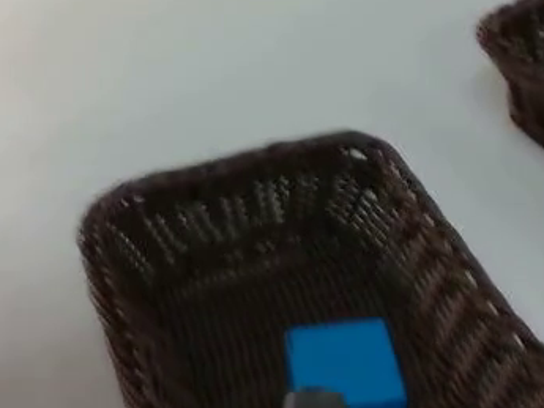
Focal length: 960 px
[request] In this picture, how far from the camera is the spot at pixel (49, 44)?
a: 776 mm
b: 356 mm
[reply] a
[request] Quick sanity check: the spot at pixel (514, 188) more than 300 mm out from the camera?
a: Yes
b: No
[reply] a
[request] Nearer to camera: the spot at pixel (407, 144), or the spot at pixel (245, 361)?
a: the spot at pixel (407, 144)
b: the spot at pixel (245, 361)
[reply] b
